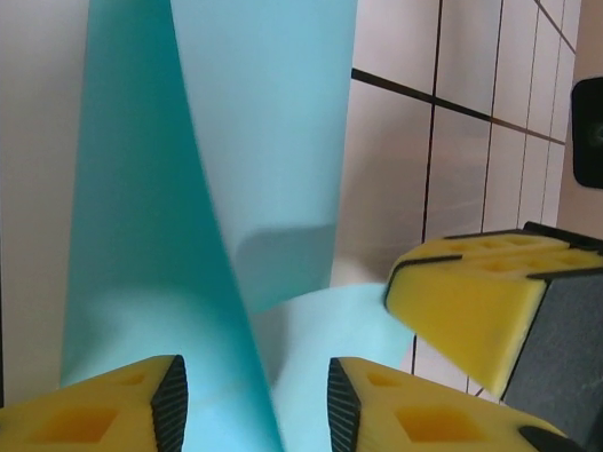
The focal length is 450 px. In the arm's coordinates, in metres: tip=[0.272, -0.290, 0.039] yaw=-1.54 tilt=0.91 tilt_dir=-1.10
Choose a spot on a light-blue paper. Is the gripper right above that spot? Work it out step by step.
Light-blue paper: pixel (221, 34)
Going straight down, the gripper lands at: (165, 338)
Error right in the image ≈ 0.018 m
Error up in the image ≈ 0.076 m
Image right, in the arm's axes = (cos(yaw), sin(yaw)) = (cos(-1.54), sin(-1.54)) = (0.031, -1.000)
Image up, in the arm's axes = (-sin(yaw), cos(yaw)) = (1.000, 0.031)
Move = error right × image right + error up × image up = 0.018 × (0.031, -1.000) + 0.076 × (1.000, 0.031) = (0.077, -0.016) m
Goal = tip + move = (0.272, -0.290) + (0.077, -0.016) = (0.349, -0.306) m
Length of the move = √(0.077² + (-0.016)²) = 0.079 m
Lined up (within 0.02 m)? 0.079 ≥ 0.02, so no
